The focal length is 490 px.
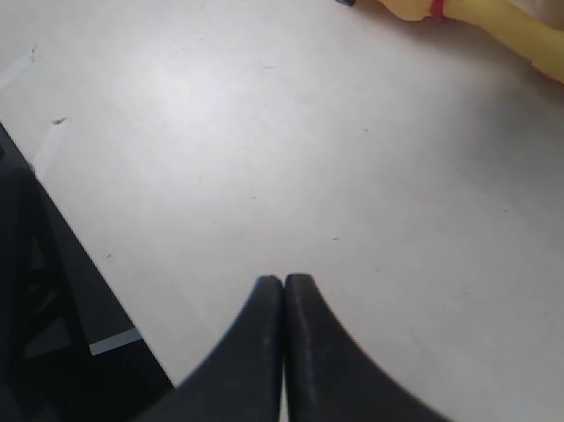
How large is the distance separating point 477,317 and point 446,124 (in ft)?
0.493

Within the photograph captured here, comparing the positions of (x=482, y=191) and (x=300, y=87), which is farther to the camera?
(x=300, y=87)

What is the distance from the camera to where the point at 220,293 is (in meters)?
0.395

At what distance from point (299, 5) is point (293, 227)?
0.223 m

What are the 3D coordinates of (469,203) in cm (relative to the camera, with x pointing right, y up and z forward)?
(14.0, 0.6, 37.0)

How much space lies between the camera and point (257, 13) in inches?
18.71

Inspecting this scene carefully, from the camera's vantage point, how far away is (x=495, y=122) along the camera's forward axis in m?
0.384

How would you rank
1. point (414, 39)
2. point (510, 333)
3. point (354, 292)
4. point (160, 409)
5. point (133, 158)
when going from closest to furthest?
point (160, 409), point (510, 333), point (354, 292), point (414, 39), point (133, 158)

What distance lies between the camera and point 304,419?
66mm

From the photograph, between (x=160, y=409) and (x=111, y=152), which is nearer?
(x=160, y=409)

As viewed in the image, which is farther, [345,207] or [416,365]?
[345,207]

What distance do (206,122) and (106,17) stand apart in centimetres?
18.9

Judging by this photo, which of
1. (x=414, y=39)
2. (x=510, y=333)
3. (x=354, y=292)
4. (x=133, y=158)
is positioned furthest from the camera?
(x=133, y=158)

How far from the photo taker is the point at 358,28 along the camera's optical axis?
44.2cm

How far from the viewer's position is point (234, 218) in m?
0.413

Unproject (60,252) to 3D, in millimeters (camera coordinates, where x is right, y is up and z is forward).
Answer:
(-236, -44, 536)

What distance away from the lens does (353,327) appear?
1.191 feet

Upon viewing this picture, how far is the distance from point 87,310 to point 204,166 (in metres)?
0.268

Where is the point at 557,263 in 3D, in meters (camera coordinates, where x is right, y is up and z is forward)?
(0.189, -0.036, 0.343)

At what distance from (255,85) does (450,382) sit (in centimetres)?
28.9

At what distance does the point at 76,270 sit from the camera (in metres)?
0.557

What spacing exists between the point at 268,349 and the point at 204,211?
34.3cm

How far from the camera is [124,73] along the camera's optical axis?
0.491 m
